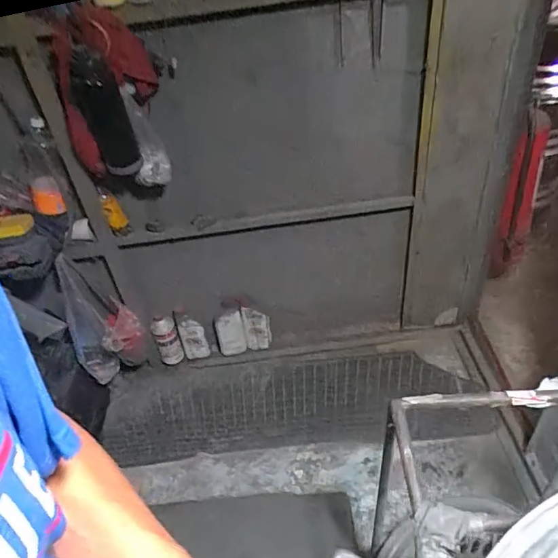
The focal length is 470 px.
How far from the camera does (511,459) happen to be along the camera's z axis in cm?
133.5

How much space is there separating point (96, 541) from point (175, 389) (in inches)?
49.78

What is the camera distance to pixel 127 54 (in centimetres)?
98.3

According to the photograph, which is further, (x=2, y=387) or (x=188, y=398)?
(x=188, y=398)

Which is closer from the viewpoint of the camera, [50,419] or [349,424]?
[50,419]

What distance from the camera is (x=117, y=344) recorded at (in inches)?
53.51

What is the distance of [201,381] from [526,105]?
52.70 inches

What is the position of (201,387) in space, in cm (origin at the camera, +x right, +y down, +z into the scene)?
(-26.5, 37.4, 161.1)

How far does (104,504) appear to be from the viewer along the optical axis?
0.38 metres

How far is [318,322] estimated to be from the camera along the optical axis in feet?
5.45

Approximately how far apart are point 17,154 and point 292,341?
1.03 m

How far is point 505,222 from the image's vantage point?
1430mm

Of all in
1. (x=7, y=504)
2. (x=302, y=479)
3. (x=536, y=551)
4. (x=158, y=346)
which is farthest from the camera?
(x=158, y=346)

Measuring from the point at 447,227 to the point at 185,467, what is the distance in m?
1.08

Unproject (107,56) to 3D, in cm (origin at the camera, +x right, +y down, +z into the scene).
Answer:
(-36.6, -47.6, 100.1)

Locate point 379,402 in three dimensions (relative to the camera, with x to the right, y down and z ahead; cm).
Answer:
(31.6, 39.1, 147.9)

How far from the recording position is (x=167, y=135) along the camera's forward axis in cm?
129.6

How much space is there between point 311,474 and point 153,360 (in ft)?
2.15

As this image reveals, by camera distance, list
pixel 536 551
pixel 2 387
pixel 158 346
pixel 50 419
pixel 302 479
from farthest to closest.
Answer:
pixel 158 346 → pixel 302 479 → pixel 536 551 → pixel 50 419 → pixel 2 387

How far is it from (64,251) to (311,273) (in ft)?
2.50

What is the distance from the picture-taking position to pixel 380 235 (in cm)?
149.1

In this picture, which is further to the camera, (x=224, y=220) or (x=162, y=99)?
(x=224, y=220)

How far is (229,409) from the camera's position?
154.6cm
